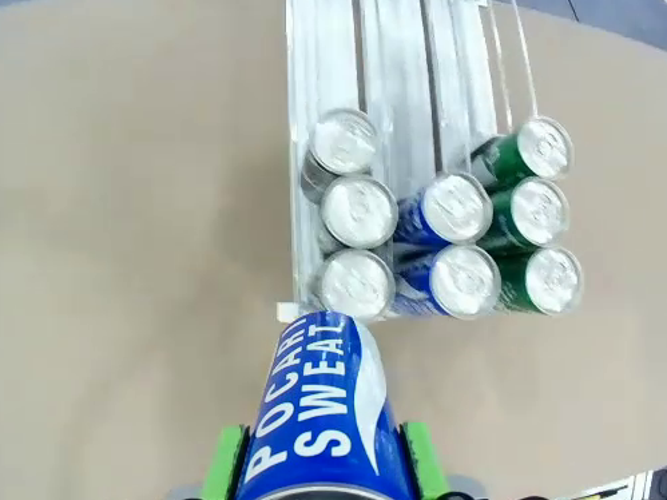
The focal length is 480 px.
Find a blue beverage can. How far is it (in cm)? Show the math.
Pixel: (453, 281)
Edge pixels: (445, 315), (449, 246)
Size in the image = sqrt((449 - 445)^2 + (315 - 246)^2) = 69 px
Actual size: about 4.7 cm
Distance from the camera = focal length * actual size / size in the image = 480 * 4.7 / 69 = 32.7 cm
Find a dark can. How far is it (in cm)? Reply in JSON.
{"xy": [543, 280], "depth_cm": 33.2}
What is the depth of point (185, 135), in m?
0.439
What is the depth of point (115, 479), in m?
0.430
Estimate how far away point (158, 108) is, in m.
0.435
